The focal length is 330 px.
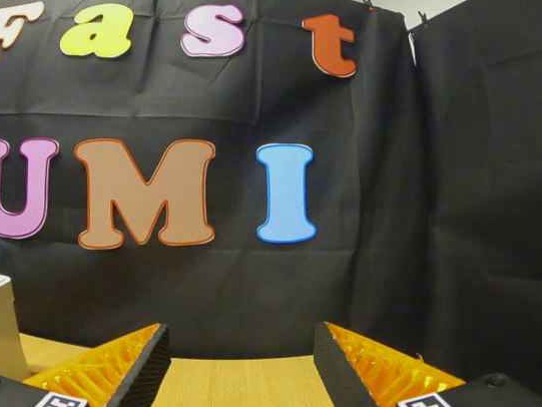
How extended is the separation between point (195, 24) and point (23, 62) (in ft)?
1.796

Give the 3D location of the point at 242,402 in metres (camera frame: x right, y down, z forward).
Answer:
(-0.042, 0.419, 0.508)

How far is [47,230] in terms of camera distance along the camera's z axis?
671 mm

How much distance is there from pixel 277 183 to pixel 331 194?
14.6cm

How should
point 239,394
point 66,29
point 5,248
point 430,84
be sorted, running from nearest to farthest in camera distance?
point 239,394, point 5,248, point 66,29, point 430,84

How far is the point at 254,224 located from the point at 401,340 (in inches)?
22.71

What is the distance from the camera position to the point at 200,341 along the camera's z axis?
734 mm

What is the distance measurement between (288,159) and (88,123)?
0.518m

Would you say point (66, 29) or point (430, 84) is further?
point (430, 84)

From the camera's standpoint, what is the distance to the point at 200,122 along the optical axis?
0.779 m

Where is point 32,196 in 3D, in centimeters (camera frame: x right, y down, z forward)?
(-58.9, -2.2, 66.7)

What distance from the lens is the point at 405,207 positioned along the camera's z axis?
0.880 metres

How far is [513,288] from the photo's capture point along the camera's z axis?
2.046 feet

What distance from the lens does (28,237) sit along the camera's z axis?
657 mm

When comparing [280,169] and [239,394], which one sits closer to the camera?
[239,394]

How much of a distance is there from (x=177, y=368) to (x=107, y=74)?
86.4 cm

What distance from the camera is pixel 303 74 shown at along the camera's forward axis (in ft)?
2.903

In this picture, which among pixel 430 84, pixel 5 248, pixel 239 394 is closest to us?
pixel 239 394

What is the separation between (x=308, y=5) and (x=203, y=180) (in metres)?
0.817

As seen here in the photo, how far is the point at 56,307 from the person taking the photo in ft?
2.183

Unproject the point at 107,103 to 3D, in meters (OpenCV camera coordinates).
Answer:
(-0.412, -0.295, 0.740)

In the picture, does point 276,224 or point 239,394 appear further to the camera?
point 276,224

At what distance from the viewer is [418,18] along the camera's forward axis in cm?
117.6
